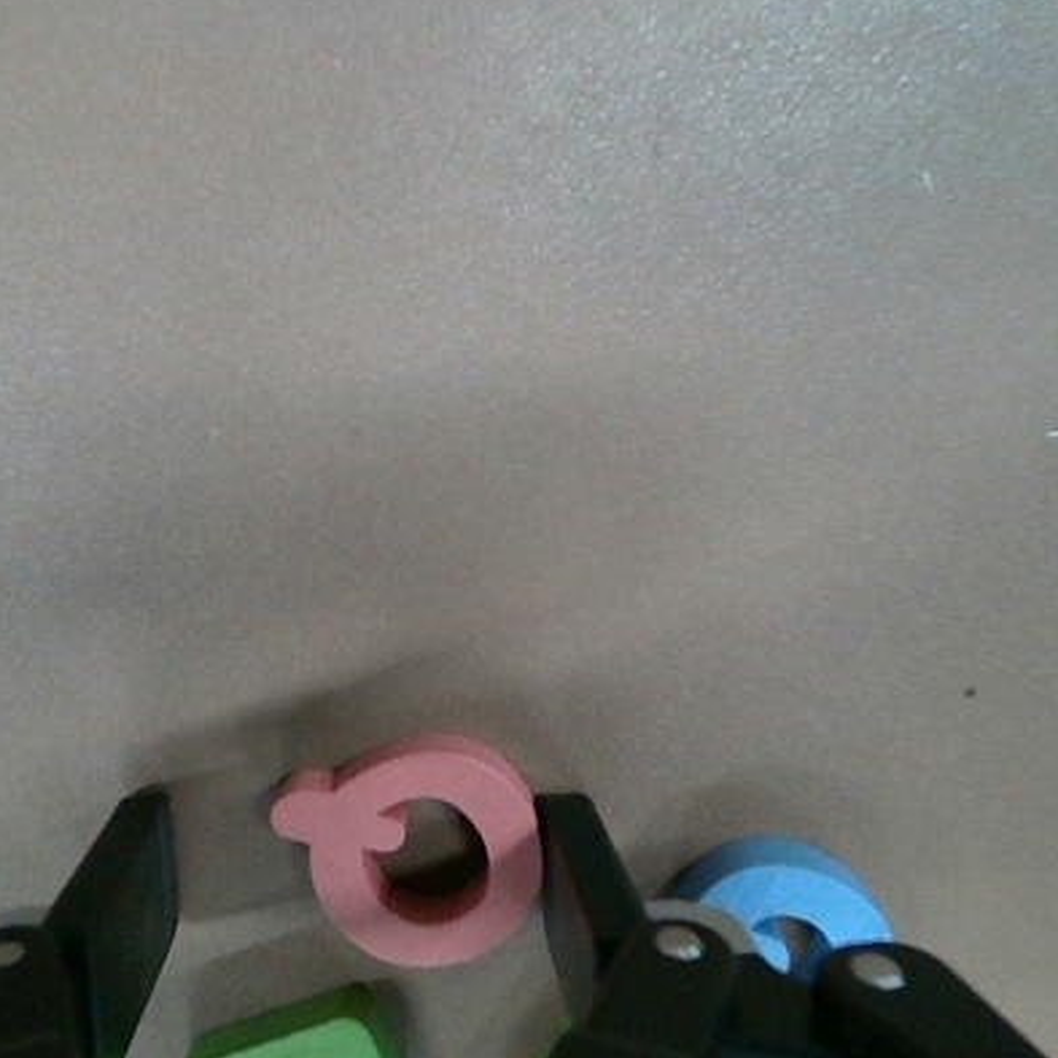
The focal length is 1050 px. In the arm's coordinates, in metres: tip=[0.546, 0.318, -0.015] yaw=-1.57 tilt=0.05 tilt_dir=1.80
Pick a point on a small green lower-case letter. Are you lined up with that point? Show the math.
Small green lower-case letter: at (327, 1048)
Going straight down, the gripper lands at: (357, 841)
Gap right in the picture ≈ -0.003 m
Gap up in the picture ≈ -0.023 m
Picture right, in the arm's axes = (cos(yaw), sin(yaw)) = (cos(-1.57), sin(-1.57)) = (0.001, -1.000)
Picture up, in the arm's axes = (-sin(yaw), cos(yaw)) = (1.000, 0.001)
Move = gap right × picture right + gap up × picture up = -0.003 × (0.001, -1.000) + (-0.023) × (1.000, 0.001) = (-0.023, 0.003) m
Target = tip + move = (0.546, 0.318) + (-0.023, 0.003) = (0.523, 0.321) m
Distance to move = √((-0.023)² + 0.003²) = 0.023 m
Lined up (within 0.02 m)? 0.023 ≥ 0.02, so no
